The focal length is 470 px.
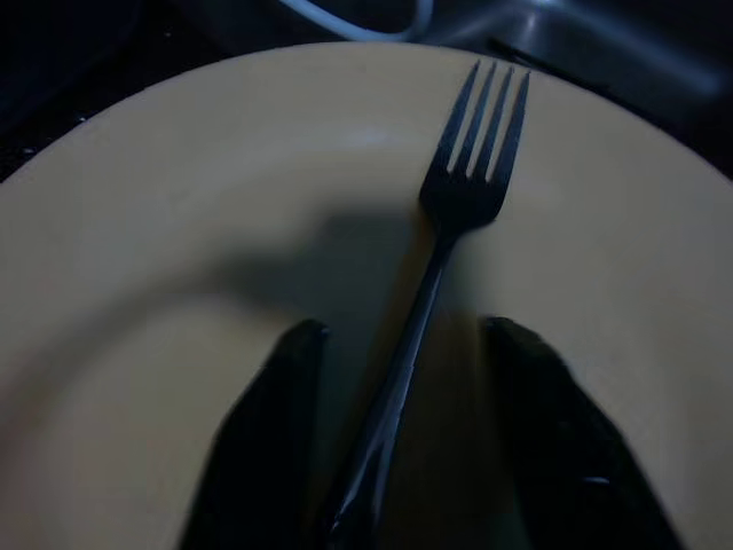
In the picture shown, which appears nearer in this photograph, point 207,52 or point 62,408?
point 62,408

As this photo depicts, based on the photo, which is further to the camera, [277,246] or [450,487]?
[277,246]

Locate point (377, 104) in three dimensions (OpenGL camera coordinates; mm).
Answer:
(0, 48, -137)

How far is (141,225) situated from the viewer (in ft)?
0.382

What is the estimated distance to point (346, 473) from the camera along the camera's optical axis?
8.5cm

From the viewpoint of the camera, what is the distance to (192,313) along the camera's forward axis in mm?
109

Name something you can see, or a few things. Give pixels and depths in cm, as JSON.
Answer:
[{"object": "fork", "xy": [427, 285], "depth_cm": 11.1}]

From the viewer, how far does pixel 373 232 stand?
125mm

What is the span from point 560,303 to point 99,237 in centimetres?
11.6

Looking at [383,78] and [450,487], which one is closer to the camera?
[450,487]

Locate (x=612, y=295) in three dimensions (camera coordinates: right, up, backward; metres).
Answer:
(0.059, -0.007, -0.117)

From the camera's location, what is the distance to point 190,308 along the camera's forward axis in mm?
109

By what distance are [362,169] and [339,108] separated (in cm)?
2.0

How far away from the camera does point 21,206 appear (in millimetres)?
109

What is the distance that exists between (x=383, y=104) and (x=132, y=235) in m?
0.078

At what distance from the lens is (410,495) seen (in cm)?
8.6

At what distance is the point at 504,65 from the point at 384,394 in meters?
0.108

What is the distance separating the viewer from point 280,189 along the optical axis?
128 mm
